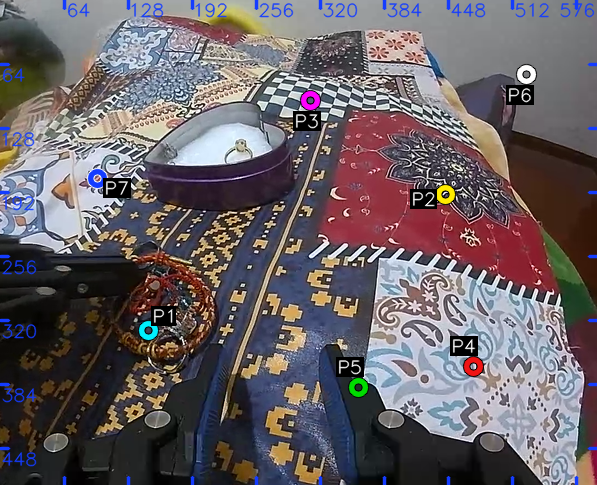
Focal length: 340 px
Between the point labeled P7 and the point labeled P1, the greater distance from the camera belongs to the point labeled P7.
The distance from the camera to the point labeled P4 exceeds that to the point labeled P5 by 34 millimeters.
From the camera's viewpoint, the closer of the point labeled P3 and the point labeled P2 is the point labeled P2.
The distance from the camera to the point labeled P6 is 1174 millimeters.
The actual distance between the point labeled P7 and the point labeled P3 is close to 214 millimeters.
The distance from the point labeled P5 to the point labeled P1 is 109 millimeters.
